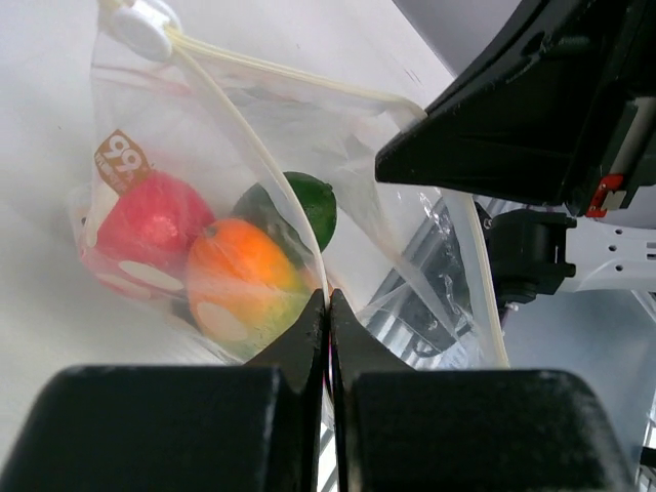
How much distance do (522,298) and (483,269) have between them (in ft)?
0.736

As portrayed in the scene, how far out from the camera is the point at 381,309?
0.447 metres

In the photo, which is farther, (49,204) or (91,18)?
(91,18)

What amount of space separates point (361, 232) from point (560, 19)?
328 mm

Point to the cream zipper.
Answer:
[275, 169]

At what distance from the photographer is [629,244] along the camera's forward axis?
352mm

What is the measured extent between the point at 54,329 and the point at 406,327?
336mm

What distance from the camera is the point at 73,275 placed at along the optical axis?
31.7cm

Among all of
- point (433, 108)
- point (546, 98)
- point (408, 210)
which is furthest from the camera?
point (408, 210)

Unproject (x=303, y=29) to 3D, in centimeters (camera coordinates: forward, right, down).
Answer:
(46.1, -3.2, -25.5)

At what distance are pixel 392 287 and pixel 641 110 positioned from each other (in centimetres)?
33.9

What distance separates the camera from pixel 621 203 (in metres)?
0.156

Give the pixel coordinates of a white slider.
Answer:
[149,26]

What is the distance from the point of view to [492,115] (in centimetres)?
15.9

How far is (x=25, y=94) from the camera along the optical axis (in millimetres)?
323

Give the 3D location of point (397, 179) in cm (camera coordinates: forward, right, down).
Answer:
(18.9, 3.1, -3.3)

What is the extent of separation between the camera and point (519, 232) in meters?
0.387

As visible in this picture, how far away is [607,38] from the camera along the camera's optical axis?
132mm

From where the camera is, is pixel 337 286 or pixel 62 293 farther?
pixel 337 286

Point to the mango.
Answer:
(242, 282)
